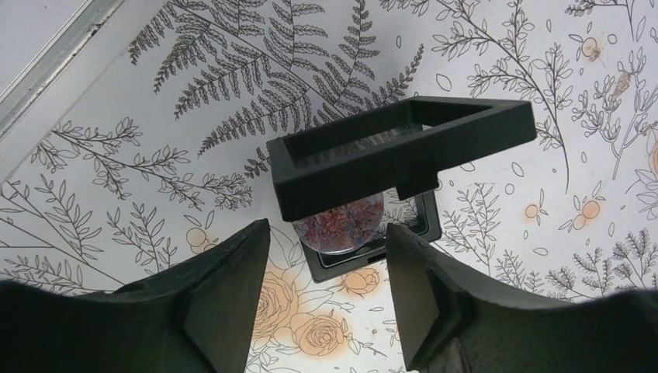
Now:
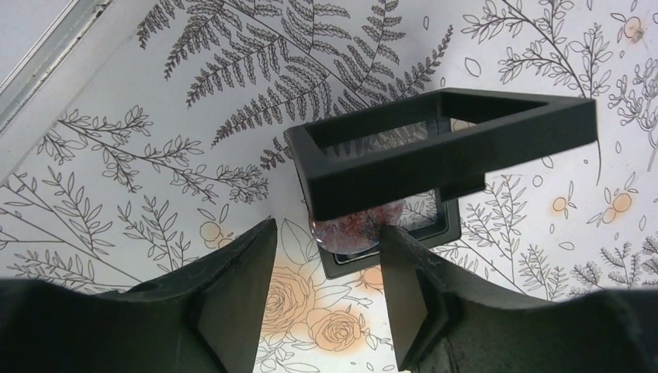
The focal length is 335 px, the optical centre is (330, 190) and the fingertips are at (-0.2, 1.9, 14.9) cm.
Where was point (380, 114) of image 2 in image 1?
[354, 123]
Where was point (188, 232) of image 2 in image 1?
[174, 238]
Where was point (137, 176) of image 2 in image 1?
[126, 184]
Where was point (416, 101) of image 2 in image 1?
[386, 110]
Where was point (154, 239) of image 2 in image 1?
[142, 245]
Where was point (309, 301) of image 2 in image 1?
[293, 305]
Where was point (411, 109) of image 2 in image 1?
[383, 117]
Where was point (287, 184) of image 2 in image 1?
[270, 192]
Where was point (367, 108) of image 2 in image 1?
[343, 118]
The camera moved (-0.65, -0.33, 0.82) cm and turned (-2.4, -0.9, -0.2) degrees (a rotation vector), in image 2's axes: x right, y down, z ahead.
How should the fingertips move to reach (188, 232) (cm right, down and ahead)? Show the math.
In image 1: (174, 238)
Lens distortion: small
Corrected for the turn = (174, 238) rotated by (2.4, 0.9, 0.2) degrees = (181, 223)
Disparity in y = 223 - 232 = -9 px, too small to triangulate
Estimated depth: about 14.8 cm
Right of the camera = (x - centre x) * depth / focal length = (188 - 330) * 14.8 / 335 = -6.3 cm
Down from the camera = (y - centre y) * depth / focal length = (232 - 190) * 14.8 / 335 = 1.9 cm
From the fingertips = (right, down, depth) - fingertips = (-6.3, 1.9, 14.8) - (-0.2, 1.9, 14.9) = (-6.1, 0.0, -0.1) cm
Between the fingers? no
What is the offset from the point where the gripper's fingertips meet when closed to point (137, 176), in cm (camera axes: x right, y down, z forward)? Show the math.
In image 1: (126, 184)
Lens distortion: small
Corrected for the turn = (126, 184) rotated by (2.4, 0.9, 0.2) degrees = (133, 169)
Disparity in y = 169 - 176 = -7 px, too small to triangulate
Estimated depth: about 13.7 cm
Right of the camera = (x - centre x) * depth / focal length = (137 - 330) * 13.7 / 335 = -7.9 cm
Down from the camera = (y - centre y) * depth / focal length = (176 - 190) * 13.7 / 335 = -0.6 cm
From the fingertips = (right, down, depth) - fingertips = (-7.9, -0.6, 13.7) - (-0.2, 1.9, 14.9) = (-7.7, -2.5, -1.2) cm
Between the fingers? no
